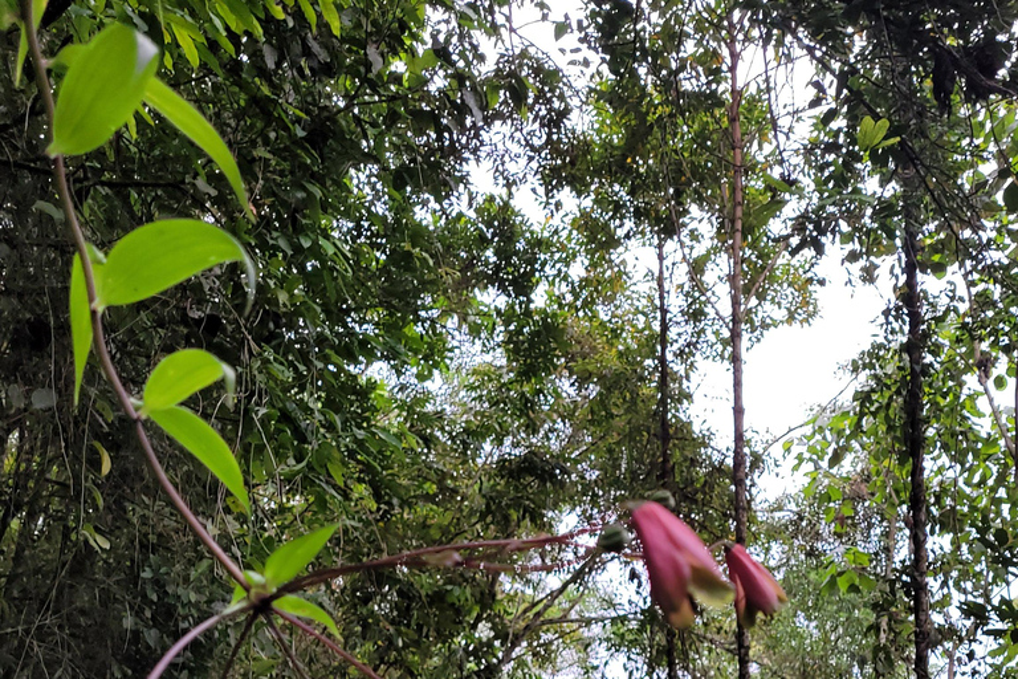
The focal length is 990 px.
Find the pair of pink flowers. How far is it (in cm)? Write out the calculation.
Position in the image: (700, 570)
Edges: (632, 524), (773, 613)
Size in pixels = √((773 - 632)² + (613 - 524)²) = 167 px
Actual size ≈ 4.3 cm
Depth = focal length · actual size / size in pixels = 990 · 4.3 / 167 = 25.5 cm
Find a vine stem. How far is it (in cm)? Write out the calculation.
Position in the image: (423, 558)
Edges: (269, 596), (595, 529)
Size in pixels = √((595 - 269)² + (596 - 529)²) = 333 px
Actual size ≈ 8.9 cm
Depth = focal length · actual size / size in pixels = 990 · 8.9 / 333 = 26.5 cm
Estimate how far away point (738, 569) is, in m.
0.291
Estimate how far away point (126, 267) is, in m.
0.231
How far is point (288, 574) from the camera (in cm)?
25.1
